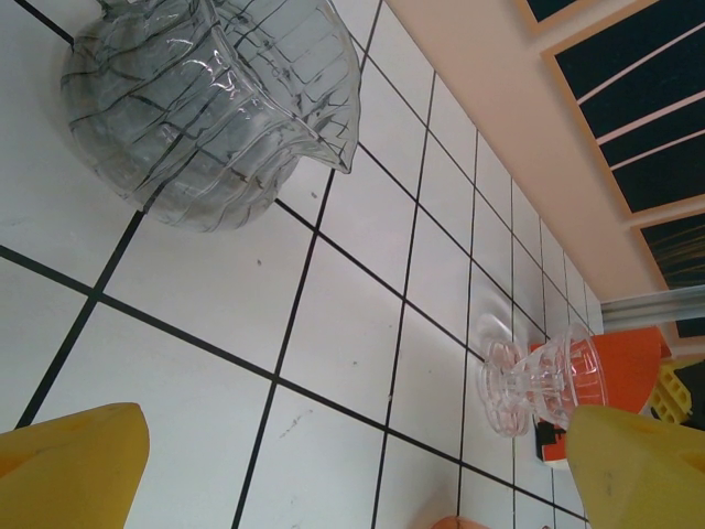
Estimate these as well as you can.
**Question:** How big is the depth gap between the spot at <432, 115> and the spot at <272, 374>?
**Answer:** approximately 22.8 cm

**Question:** Which is at less depth: the spot at <186, 490> or the spot at <368, 378>?
**Answer:** the spot at <186, 490>

**Question:** What's the distance to the spot at <377, 118> from the camera position?
**Answer:** approximately 37.9 cm

